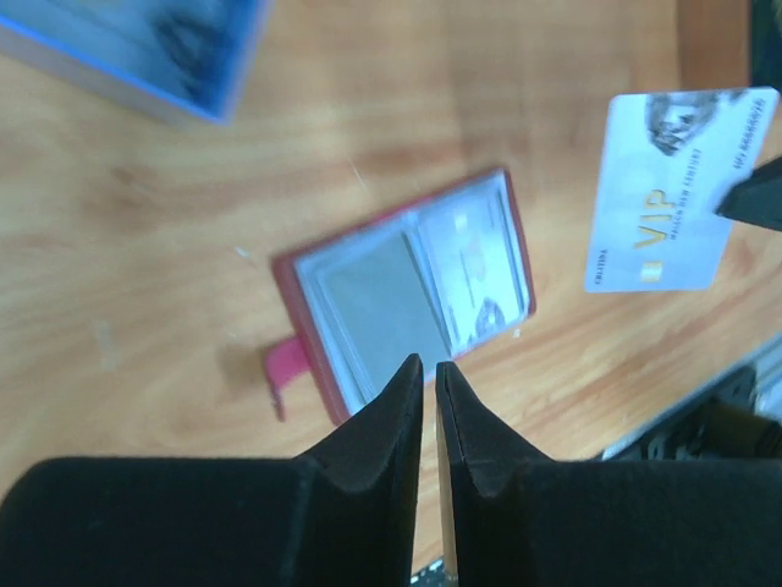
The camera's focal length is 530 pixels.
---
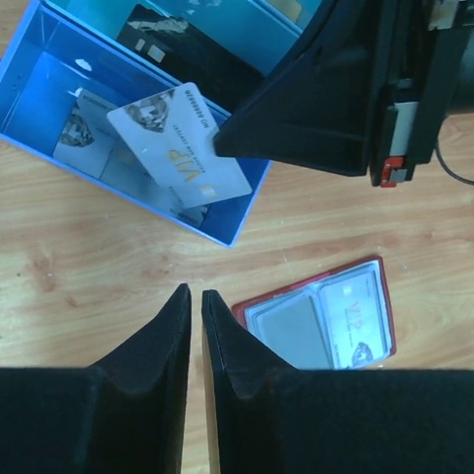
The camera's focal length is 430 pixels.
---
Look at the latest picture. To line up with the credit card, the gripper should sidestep left.
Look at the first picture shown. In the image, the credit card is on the right.
